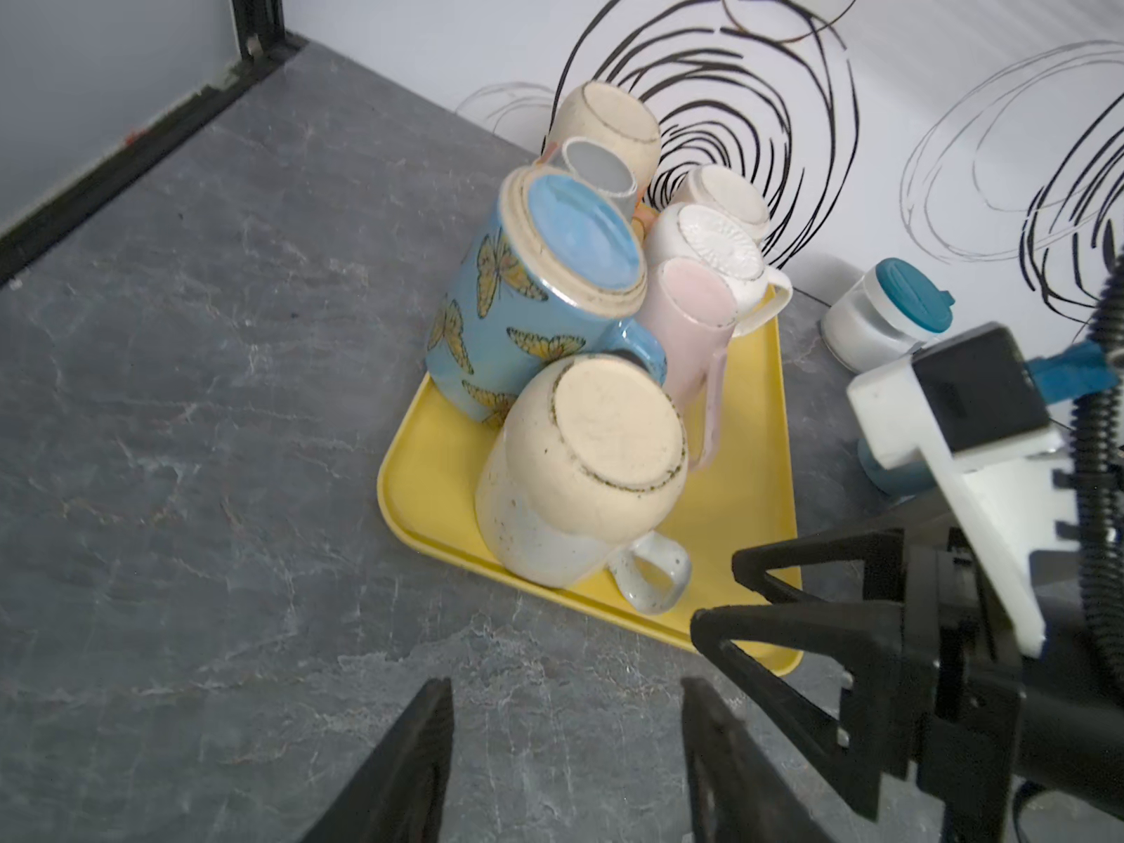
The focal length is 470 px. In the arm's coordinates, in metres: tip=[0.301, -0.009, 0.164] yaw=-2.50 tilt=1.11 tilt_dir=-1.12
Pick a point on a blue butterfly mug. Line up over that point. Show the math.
Blue butterfly mug: pixel (504, 292)
Going straight down, the gripper lands at: (443, 747)
Gap right in the picture ≈ -0.012 m, ignoring height (the point only appears right of the landing spot because of the viewpoint)
Gap up in the picture ≈ 0.159 m
Picture right, in the arm's axes = (cos(yaw), sin(yaw)) = (cos(-2.50), sin(-2.50)) = (-0.801, -0.598)
Picture up, in the arm's axes = (-sin(yaw), cos(yaw)) = (0.598, -0.801)
Move = gap right · picture right + gap up · picture up = -0.012 · (-0.801, -0.598) + 0.159 · (0.598, -0.801) = (0.105, -0.120) m
New position = tip + move = (0.301, -0.009) + (0.105, -0.120) = (0.406, -0.129) m
Distance to move = √(0.105² + (-0.120)²) = 0.159 m
Lined up to begin with (within 0.02 m)? 0.159 ≥ 0.02, so no
